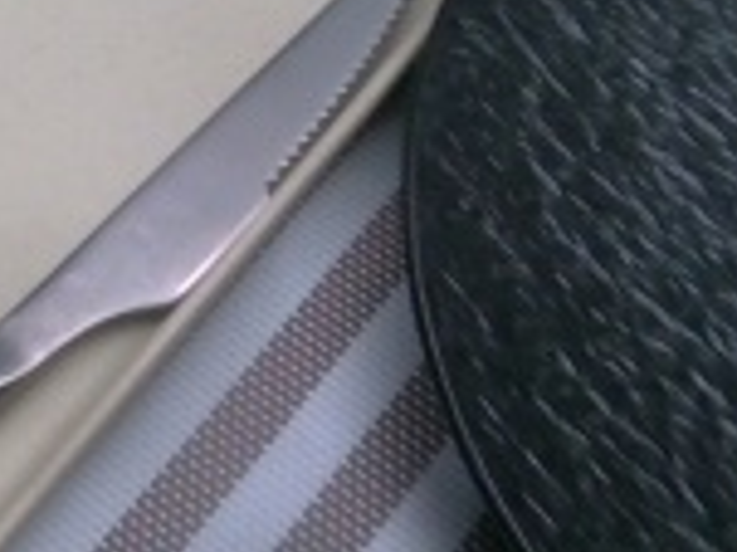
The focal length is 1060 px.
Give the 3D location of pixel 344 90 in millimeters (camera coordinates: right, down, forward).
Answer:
(-5, -33, 196)

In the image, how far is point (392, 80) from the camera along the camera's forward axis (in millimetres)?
190

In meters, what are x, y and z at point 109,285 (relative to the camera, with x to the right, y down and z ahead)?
(-0.045, 0.002, 0.180)

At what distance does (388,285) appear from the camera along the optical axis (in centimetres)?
18.9

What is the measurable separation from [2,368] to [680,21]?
0.431ft

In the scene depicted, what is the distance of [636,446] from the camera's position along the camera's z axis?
0.163 meters

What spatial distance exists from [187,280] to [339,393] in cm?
3.2

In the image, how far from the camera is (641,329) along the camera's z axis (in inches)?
6.80

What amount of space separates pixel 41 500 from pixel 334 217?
7.2 cm

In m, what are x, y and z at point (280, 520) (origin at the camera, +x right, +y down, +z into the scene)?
(-0.015, 0.040, 0.170)

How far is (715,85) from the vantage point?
0.194m

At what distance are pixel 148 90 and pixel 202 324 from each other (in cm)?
4.9

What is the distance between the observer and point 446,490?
17.4cm

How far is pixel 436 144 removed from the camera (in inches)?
6.91

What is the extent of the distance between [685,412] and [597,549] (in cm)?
2.8

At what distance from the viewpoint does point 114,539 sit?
16.6cm

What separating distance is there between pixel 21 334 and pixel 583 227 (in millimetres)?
95

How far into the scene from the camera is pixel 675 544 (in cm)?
15.7
